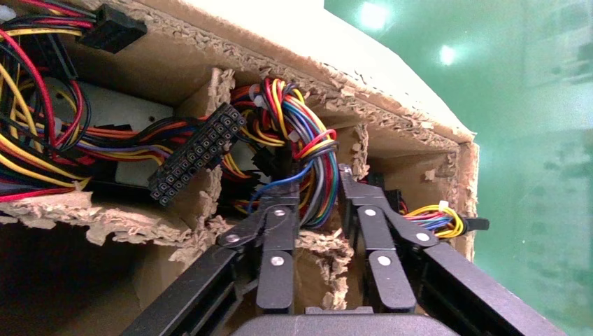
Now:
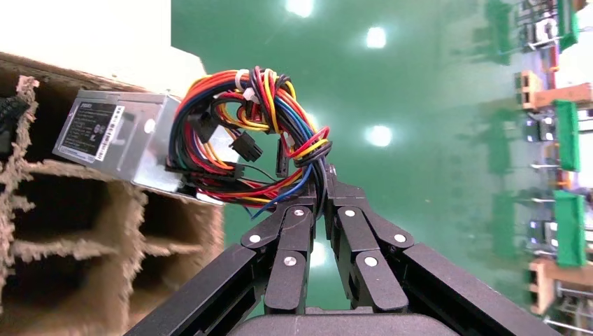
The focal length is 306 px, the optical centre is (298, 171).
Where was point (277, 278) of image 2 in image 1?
on the gripper
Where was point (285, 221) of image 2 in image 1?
on the gripper
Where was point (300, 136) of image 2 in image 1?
moved
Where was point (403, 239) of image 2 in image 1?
on the gripper
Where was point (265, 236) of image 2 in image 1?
on the gripper
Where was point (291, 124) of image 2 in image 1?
moved
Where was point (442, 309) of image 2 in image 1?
on the gripper
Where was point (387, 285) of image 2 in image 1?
on the gripper
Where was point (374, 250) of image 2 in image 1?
on the gripper
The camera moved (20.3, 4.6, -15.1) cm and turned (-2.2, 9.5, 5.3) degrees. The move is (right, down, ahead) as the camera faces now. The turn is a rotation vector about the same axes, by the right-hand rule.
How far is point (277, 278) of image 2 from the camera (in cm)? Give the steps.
Match in image 1: it moves with the camera, so can't triangulate
Estimated depth ≈ 8.3 cm
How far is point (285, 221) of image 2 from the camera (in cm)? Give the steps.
Match in image 1: it moves with the camera, so can't triangulate
Estimated depth ≈ 11.3 cm
